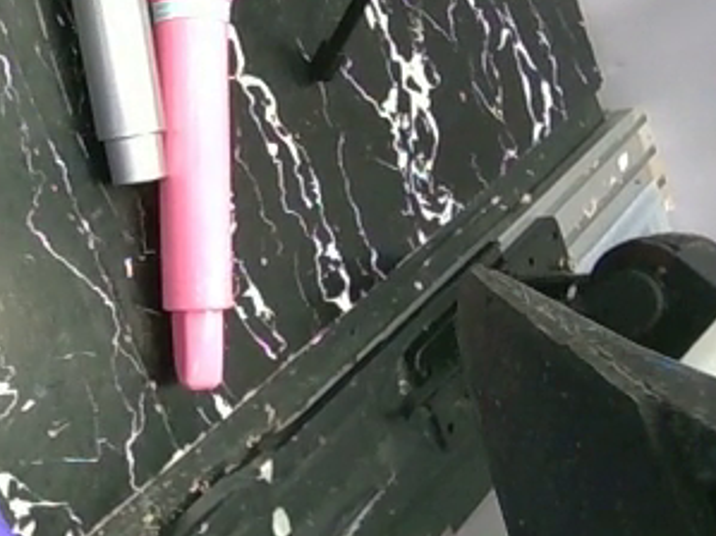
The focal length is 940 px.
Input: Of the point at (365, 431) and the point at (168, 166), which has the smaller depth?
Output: The point at (168, 166).
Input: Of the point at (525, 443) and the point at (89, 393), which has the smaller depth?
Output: The point at (525, 443).
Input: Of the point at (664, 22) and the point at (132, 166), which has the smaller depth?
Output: The point at (132, 166).
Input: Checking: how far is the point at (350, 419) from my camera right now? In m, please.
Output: 0.53 m.
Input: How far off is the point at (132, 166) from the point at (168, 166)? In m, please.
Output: 0.02 m.
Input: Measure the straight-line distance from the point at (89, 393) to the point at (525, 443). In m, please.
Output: 0.30 m.
